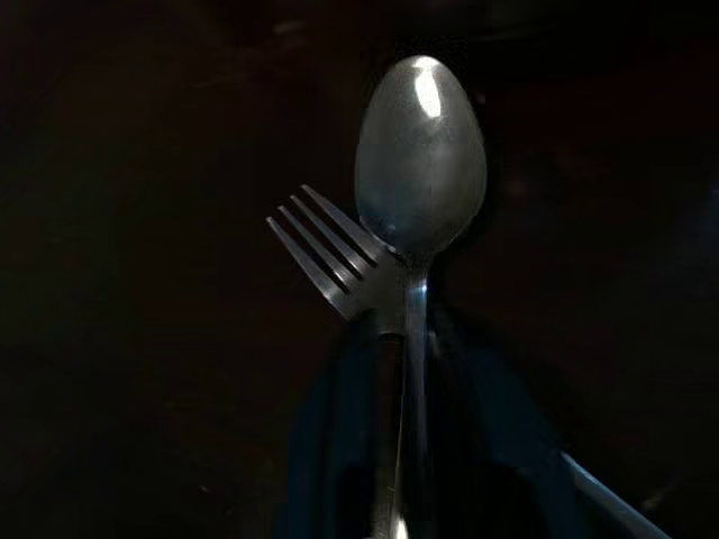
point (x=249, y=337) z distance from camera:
0.13 m
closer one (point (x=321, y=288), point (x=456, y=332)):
Point (x=456, y=332)
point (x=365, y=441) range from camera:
0.07 m
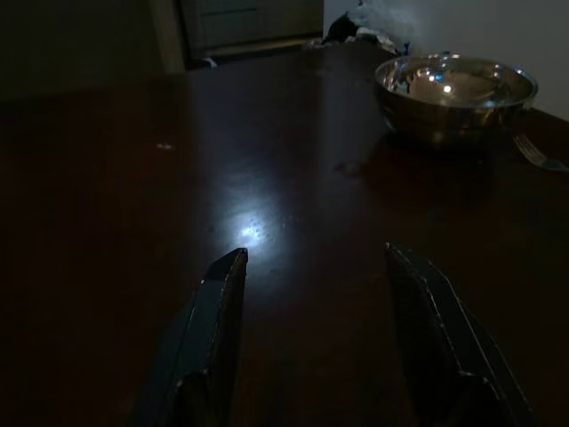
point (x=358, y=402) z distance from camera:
0.19 m
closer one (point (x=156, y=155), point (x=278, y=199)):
Point (x=278, y=199)
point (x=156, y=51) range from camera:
0.96 m
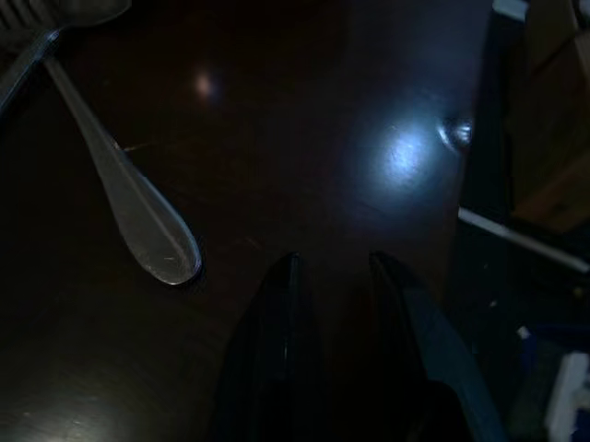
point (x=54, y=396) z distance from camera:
0.10 m
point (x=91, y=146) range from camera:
0.13 m
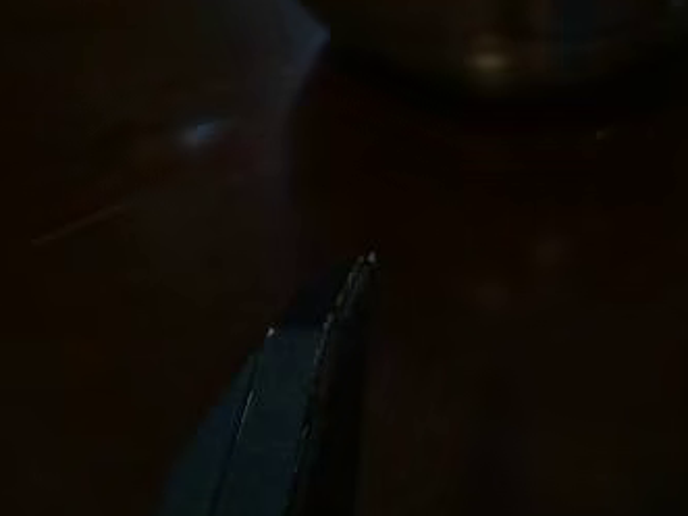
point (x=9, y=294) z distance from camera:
0.24 m
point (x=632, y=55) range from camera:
0.22 m
